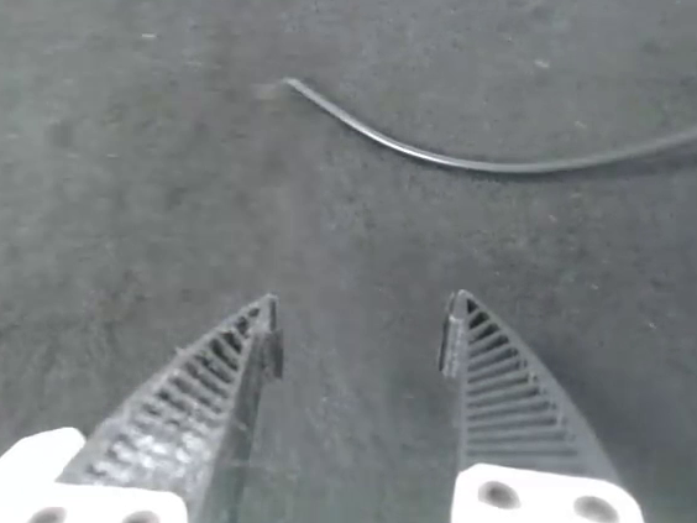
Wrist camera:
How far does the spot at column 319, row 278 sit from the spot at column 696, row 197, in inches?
Approximately 4.0 inches.
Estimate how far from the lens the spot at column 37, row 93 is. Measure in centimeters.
18.6 centimeters or so.
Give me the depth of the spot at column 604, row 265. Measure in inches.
That's 5.9 inches.
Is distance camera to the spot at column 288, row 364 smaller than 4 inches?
no
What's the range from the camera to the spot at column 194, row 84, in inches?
Somewhere near 7.0 inches.
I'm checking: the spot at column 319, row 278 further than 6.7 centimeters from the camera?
yes
